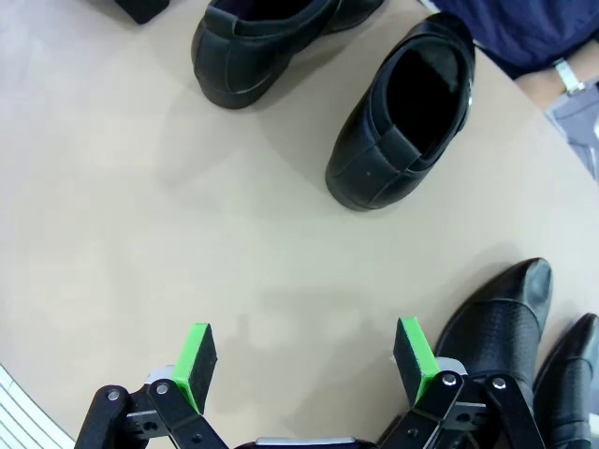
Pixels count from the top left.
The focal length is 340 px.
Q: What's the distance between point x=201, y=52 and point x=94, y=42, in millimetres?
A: Approximately 169 millimetres.
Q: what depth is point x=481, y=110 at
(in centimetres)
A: That's 31.6 centimetres.
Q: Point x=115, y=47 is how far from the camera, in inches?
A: About 10.5 inches.
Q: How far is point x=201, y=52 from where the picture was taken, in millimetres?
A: The depth is 205 millimetres.
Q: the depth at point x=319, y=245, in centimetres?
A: Somewhere near 26.9 centimetres.
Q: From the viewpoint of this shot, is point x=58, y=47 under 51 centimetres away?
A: yes
